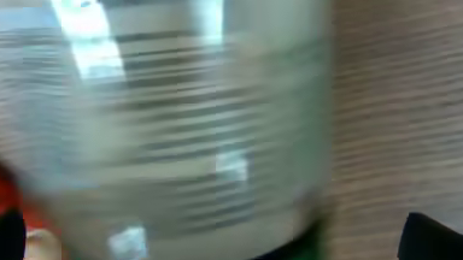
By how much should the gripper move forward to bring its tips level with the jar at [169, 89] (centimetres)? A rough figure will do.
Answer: roughly 4 cm
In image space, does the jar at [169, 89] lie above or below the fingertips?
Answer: above
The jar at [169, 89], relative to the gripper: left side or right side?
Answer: left
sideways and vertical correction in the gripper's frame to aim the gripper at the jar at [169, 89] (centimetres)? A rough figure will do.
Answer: left 1 cm, then up 2 cm
